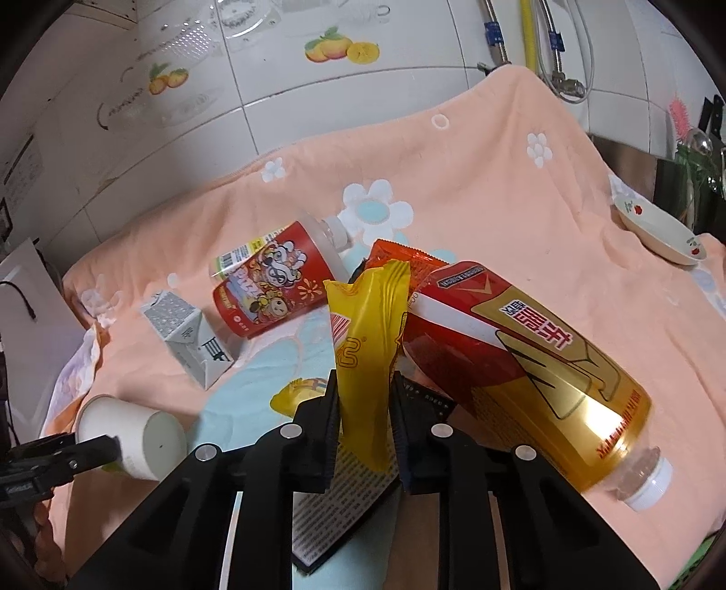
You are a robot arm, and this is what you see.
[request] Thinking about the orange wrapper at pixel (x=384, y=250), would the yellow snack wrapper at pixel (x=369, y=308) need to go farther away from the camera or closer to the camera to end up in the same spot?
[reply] farther
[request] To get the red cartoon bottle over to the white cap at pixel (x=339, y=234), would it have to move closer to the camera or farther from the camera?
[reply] farther
